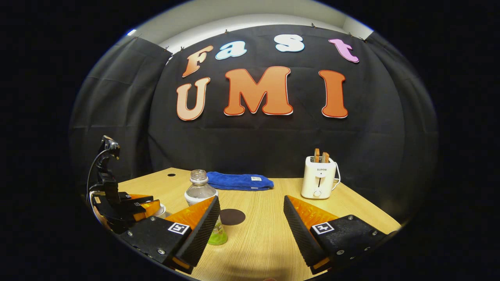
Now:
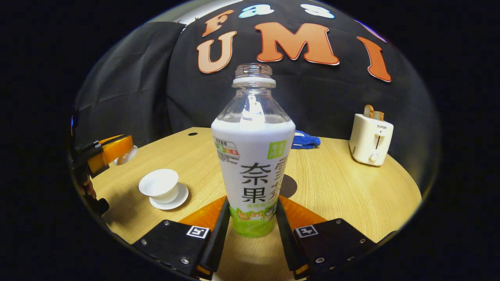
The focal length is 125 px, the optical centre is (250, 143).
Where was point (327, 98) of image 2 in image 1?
[281, 146]
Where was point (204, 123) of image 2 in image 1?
[180, 166]
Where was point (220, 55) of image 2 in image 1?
[195, 104]
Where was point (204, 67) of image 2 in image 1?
[181, 114]
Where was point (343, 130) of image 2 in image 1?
[298, 171]
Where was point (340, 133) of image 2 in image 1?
[295, 173]
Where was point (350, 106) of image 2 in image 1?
[303, 149]
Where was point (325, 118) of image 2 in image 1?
[280, 162]
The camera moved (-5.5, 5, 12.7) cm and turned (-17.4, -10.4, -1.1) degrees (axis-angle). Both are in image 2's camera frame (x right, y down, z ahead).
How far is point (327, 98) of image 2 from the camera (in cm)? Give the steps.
Match in image 1: (281, 146)
Lens distortion: too large to triangulate
Depth: about 39.8 cm
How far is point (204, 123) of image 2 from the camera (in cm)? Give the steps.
Match in image 1: (180, 166)
Lens distortion: too large to triangulate
Depth: about 66.2 cm
